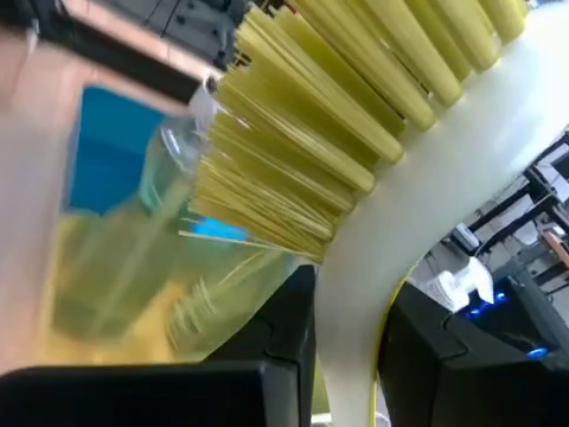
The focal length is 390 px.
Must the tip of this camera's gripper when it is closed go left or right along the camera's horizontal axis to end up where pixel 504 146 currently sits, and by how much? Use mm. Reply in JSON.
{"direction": "right", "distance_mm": 22}

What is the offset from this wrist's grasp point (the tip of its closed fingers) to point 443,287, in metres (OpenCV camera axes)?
(0.091, 0.032, 0.147)

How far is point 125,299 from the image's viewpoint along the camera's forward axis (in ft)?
0.967

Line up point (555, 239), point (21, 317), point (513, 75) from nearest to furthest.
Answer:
1. point (513, 75)
2. point (21, 317)
3. point (555, 239)

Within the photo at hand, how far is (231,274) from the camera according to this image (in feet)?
1.028

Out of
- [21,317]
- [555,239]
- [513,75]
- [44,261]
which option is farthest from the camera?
[555,239]

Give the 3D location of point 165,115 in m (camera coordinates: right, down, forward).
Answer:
(-0.143, -0.118, 0.472)

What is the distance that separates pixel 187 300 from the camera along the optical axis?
1.131ft

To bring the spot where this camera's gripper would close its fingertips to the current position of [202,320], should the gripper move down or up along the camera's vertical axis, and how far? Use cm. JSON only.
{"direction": "down", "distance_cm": 7.2}

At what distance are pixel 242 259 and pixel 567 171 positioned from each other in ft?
11.617

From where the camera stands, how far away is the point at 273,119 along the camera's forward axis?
0.074 metres

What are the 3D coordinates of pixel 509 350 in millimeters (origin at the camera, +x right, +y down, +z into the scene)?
(36, 22, 59)

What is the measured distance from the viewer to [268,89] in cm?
7.3

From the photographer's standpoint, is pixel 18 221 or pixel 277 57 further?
pixel 18 221

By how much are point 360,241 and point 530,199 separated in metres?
3.955

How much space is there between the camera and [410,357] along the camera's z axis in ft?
0.225

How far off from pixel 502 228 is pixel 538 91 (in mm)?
3943

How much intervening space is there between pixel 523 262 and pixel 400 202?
3223 mm

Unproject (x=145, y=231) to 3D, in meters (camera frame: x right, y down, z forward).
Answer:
(-0.096, 0.013, 0.271)

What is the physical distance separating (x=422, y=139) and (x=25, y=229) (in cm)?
37.7

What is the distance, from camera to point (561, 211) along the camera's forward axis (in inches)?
118.07

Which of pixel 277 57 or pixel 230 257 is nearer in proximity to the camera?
pixel 277 57

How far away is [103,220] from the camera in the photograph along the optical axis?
0.299 metres

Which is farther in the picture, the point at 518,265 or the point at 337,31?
the point at 518,265

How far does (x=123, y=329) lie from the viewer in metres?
0.311

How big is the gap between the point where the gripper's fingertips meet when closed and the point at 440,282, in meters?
0.175
